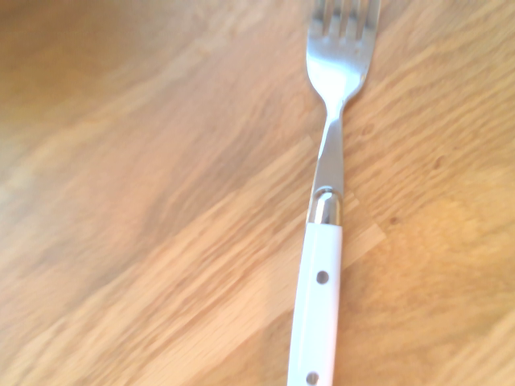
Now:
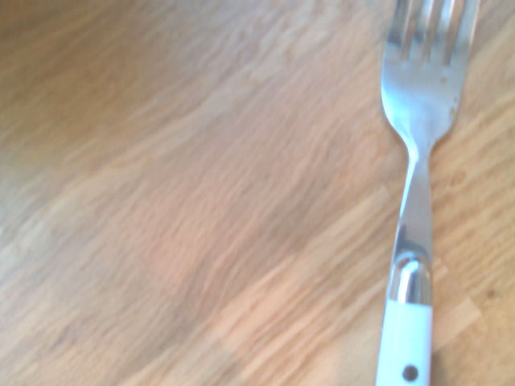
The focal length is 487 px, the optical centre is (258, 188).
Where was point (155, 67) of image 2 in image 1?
[123, 41]
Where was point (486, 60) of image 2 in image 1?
[390, 36]
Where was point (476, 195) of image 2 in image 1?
[382, 142]
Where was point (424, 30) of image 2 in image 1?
[340, 13]
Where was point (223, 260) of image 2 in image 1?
[177, 196]
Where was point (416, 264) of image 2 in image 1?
[330, 194]
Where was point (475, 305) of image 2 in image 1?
[380, 229]
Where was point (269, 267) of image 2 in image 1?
[215, 201]
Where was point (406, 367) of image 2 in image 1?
[319, 273]
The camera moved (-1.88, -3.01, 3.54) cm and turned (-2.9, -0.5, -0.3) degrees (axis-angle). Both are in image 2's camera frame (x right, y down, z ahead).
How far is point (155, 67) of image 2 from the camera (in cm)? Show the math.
In image 1: (123, 41)
Lens distortion: small
Without the rotation = (123, 41) rotated by (2.9, 0.5, 0.3) degrees = (126, 13)
Parallax in y = 13 − 67 = -54 px
Pixels from centre = 13 − 188 = -175 px
Depth = (focal length × move down − pixels from centre × move ahead) ÷ parallax = (487 × (-3.01) − (-175) × 3.54) ÷ (-54) = (-1465.87 − (-619.5)) ÷ (-54) = -846.37 ÷ (-54) = 15.7 cm
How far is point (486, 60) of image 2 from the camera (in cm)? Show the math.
In image 1: (390, 36)
Lens distortion: small
Without the rotation = (390, 36) rotated by (2.9, 0.5, 0.3) degrees = (398, 9)
Parallax in x = 398 − 486 = -88 px
Pixels from centre = 398 − 258 = 140 px
Depth = (focal length × move right − pixels from centre × move ahead) ÷ parallax = (487 × (-1.88) − 140 × 3.54) ÷ (-88) = (-915.56 − 495.6) ÷ (-88) = -1411.16 ÷ (-88) = 16.0 cm
